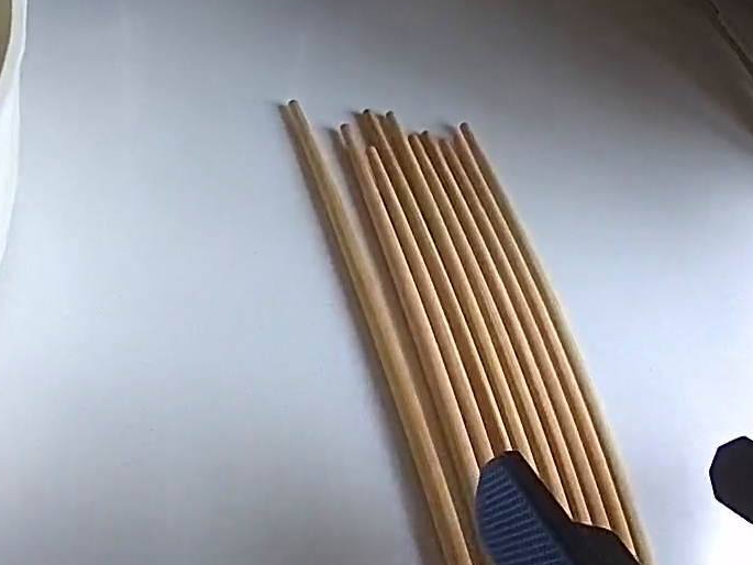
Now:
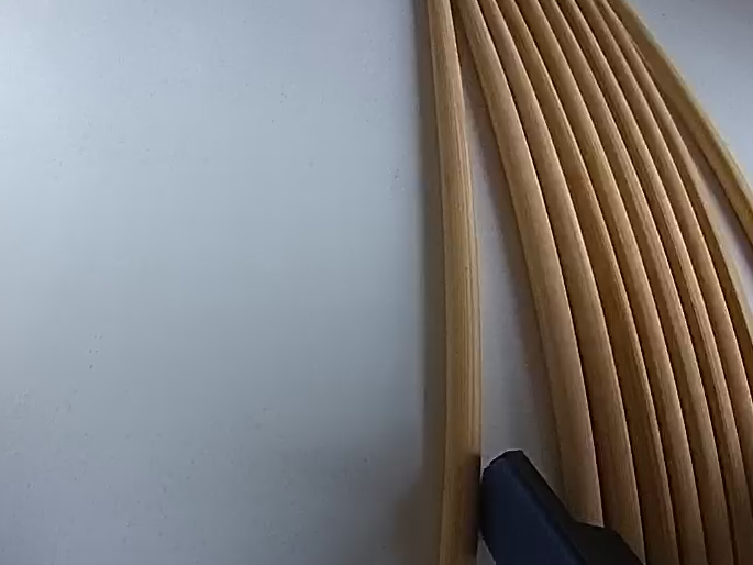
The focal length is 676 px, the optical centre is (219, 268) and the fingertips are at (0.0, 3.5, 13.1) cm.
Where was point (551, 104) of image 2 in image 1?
[431, 256]
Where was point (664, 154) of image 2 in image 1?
[515, 288]
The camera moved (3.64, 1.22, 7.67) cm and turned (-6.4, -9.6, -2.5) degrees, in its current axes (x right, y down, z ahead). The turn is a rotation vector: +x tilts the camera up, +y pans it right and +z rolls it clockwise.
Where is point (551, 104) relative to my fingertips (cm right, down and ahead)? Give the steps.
In image 1: (431, 256)
Lens distortion: too large to triangulate
Estimated depth ≈ 14.8 cm
Right of the camera ≈ 8.1 cm
Down from the camera ≈ -4.0 cm
Offset = (right, down, depth) - fingertips = (8.1, -4.0, 14.8) - (0.0, 3.5, 13.1) = (8.1, -7.5, 1.7) cm
Is that point where the fingertips would close? no
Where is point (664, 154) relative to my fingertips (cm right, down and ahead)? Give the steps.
In image 1: (515, 288)
Lens distortion: too large to triangulate
Estimated depth ≈ 14.0 cm
Right of the camera ≈ 11.1 cm
Down from the camera ≈ -2.8 cm
Offset = (right, down, depth) - fingertips = (11.1, -2.8, 14.0) - (0.0, 3.5, 13.1) = (11.1, -6.3, 0.9) cm
Is that point where the fingertips would close? no
